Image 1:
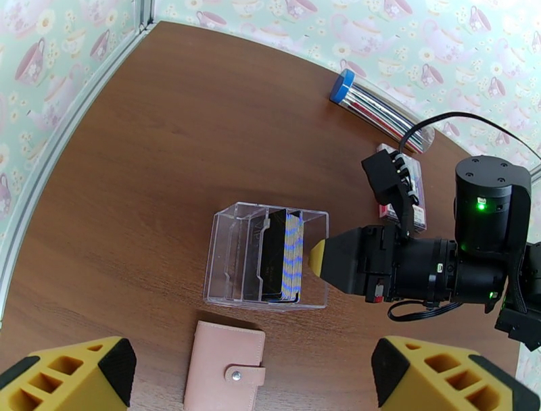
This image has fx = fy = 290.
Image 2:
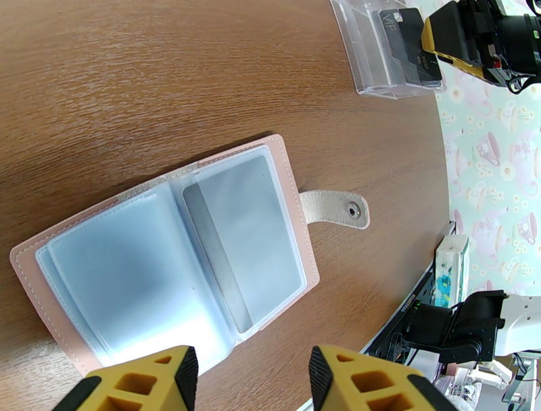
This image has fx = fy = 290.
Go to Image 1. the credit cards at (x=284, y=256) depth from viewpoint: 0.272 m
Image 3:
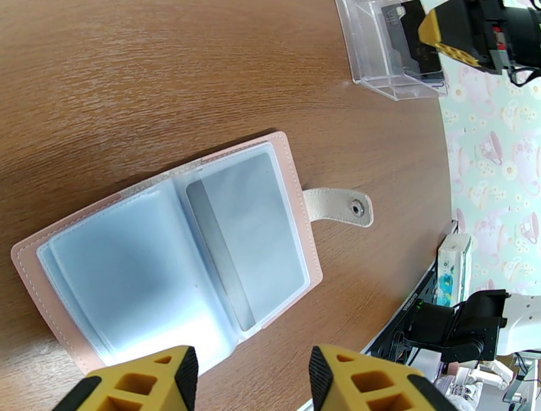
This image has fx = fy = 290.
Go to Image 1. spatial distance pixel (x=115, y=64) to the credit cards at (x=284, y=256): 0.412 m
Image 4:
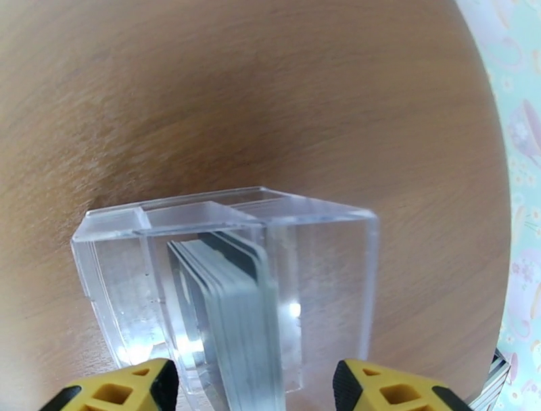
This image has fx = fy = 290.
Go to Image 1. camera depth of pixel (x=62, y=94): 0.331 m
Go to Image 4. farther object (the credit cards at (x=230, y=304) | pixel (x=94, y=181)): pixel (x=94, y=181)
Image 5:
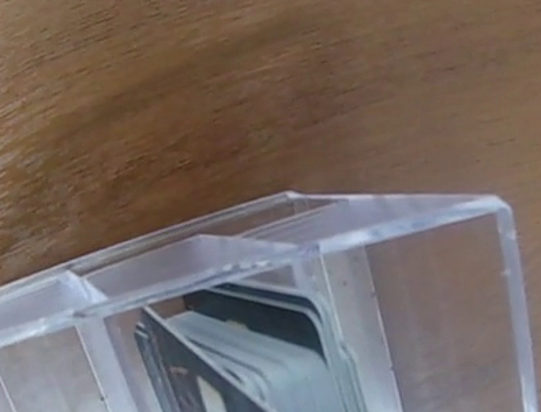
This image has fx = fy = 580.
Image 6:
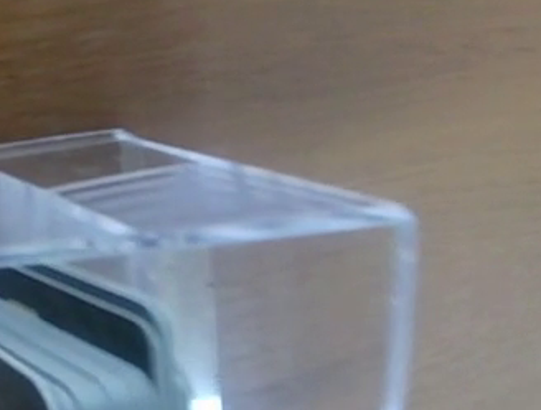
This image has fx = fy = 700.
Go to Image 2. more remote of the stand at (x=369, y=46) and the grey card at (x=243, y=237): the stand
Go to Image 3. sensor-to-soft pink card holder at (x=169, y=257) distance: 0.123 m
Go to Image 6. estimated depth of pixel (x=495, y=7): 0.166 m
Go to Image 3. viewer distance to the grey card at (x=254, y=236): 0.154 m
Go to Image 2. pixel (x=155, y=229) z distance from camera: 0.120 m
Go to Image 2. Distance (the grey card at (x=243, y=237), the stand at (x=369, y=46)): 0.232 m
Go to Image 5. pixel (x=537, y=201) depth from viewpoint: 0.158 m
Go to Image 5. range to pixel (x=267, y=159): 0.146 m
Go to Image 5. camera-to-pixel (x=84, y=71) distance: 0.138 m
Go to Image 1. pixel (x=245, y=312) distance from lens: 0.299 m
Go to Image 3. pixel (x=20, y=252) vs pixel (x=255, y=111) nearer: pixel (x=20, y=252)
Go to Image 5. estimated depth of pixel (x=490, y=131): 0.154 m
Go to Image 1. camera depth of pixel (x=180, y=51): 0.415 m
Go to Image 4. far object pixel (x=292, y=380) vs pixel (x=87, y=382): pixel (x=292, y=380)
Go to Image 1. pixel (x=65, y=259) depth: 0.265 m
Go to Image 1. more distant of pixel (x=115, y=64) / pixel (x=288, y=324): pixel (x=115, y=64)
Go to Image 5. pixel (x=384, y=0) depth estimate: 0.147 m
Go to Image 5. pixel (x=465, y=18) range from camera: 0.150 m
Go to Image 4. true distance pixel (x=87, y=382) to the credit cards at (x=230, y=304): 0.053 m
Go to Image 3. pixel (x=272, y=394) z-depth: 0.174 m
